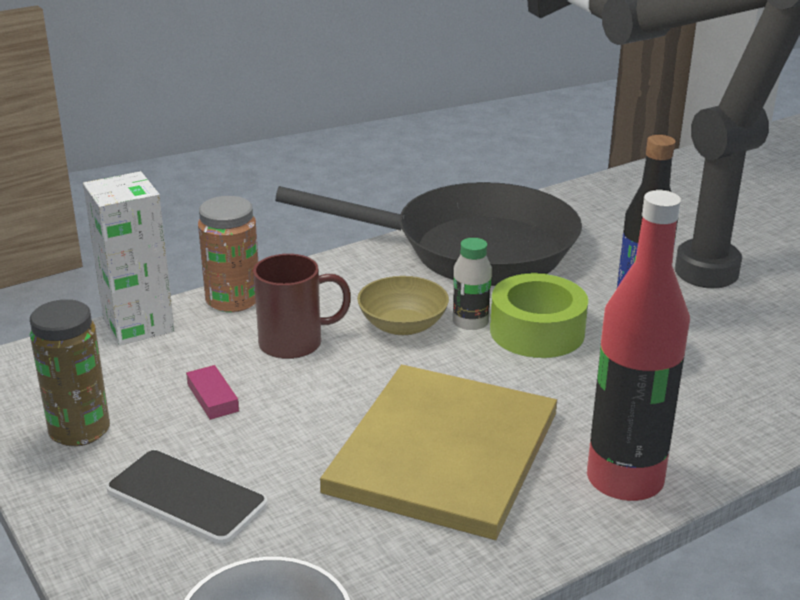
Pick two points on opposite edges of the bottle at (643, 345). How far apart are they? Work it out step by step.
Physical size ≈ 7.5 cm
Edges: (601, 340), (685, 350)
Apparent size = √((685 − 601)² + (350 − 340)²) = 85 px
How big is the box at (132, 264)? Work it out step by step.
Physical size ≈ 19.1 cm
Edges: (119, 176), (143, 339)
Apparent size = √((143 − 119)² + (339 − 176)²) = 165 px
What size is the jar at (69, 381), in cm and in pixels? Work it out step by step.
Physical size ≈ 14.9 cm
Edges: (57, 300), (80, 445)
Apparent size = √((80 − 57)² + (445 − 300)²) = 147 px
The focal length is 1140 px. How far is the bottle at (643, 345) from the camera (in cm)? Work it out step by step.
Depth = focal length × physical size ÷ apparent size = 1140 × 7.5 ÷ 85 = 100.6 cm
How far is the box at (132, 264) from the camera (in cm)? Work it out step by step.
Depth = focal length × physical size ÷ apparent size = 1140 × 19.1 ÷ 165 = 132.0 cm
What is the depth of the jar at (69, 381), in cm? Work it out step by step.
Depth = focal length × physical size ÷ apparent size = 1140 × 14.9 ÷ 147 = 115.6 cm
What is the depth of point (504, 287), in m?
1.347
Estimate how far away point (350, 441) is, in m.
1.138
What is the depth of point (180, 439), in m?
1.172
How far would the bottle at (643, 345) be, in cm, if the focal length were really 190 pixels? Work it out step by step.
Depth = focal length × physical size ÷ apparent size = 190 × 7.5 ÷ 85 = 16.8 cm
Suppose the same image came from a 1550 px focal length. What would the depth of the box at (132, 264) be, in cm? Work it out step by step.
Depth = focal length × physical size ÷ apparent size = 1550 × 19.1 ÷ 165 = 179.4 cm
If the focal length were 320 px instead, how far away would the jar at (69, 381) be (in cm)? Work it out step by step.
Depth = focal length × physical size ÷ apparent size = 320 × 14.9 ÷ 147 = 32.4 cm
